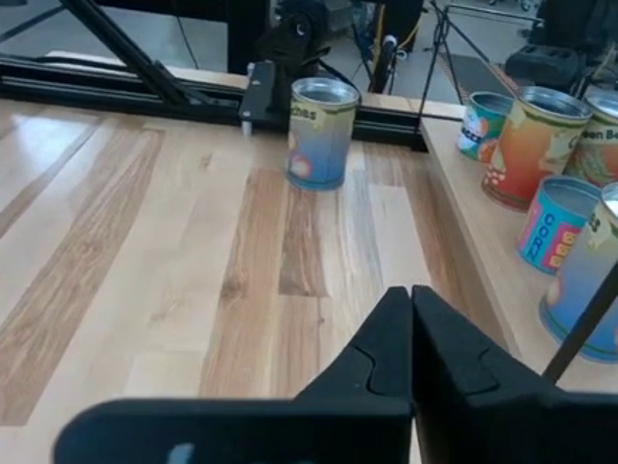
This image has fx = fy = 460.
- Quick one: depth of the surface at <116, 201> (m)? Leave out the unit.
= 0.449
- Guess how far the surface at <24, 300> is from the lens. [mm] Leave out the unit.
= 346
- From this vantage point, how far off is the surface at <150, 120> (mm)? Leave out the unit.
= 590
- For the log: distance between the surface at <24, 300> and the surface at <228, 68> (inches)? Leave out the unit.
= 31.1
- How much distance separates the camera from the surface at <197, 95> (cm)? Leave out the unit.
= 59.4
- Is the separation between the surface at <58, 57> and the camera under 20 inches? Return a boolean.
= false
